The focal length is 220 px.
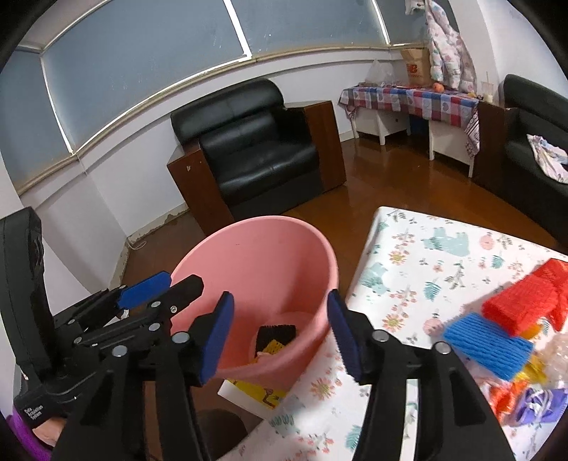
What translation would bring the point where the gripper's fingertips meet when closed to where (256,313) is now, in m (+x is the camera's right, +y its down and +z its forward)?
(-0.050, 0.103, 0.272)

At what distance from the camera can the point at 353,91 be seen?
1.50m

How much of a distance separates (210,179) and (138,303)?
0.89 meters

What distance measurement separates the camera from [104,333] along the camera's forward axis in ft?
0.27

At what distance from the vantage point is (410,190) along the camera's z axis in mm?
1090

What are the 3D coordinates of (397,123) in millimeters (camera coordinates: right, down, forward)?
(1052, -1067, 1573)

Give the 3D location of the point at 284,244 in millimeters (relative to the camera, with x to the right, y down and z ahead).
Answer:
(4, 5, 308)

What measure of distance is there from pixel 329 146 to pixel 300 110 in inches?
10.12

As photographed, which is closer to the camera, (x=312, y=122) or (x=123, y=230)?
(x=312, y=122)

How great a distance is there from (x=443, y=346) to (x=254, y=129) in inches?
57.93

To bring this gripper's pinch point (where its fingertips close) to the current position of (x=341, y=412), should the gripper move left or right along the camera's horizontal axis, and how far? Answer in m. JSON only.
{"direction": "right", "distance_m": 0.049}

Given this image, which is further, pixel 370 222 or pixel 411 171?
pixel 411 171

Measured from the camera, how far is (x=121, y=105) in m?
1.03

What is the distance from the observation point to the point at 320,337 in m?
0.18

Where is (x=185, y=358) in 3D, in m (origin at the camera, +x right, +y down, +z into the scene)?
(-0.036, 0.044, 0.067)

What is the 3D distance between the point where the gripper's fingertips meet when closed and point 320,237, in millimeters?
127

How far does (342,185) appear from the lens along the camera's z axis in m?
1.31

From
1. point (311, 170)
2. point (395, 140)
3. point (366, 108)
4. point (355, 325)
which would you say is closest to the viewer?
point (355, 325)

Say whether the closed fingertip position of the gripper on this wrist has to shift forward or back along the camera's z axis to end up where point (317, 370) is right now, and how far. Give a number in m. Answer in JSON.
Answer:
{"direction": "forward", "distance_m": 0.036}

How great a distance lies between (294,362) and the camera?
169mm

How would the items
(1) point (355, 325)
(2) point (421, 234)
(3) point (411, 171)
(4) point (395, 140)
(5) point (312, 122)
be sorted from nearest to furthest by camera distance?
(1) point (355, 325) → (2) point (421, 234) → (5) point (312, 122) → (3) point (411, 171) → (4) point (395, 140)

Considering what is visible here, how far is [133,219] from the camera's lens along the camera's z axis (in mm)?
1556

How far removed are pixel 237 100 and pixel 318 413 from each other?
1.60 meters

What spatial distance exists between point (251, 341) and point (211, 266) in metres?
0.19

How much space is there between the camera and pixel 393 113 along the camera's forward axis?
1500 millimetres

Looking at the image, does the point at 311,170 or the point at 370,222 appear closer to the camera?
the point at 370,222

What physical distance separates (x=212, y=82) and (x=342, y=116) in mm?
1205
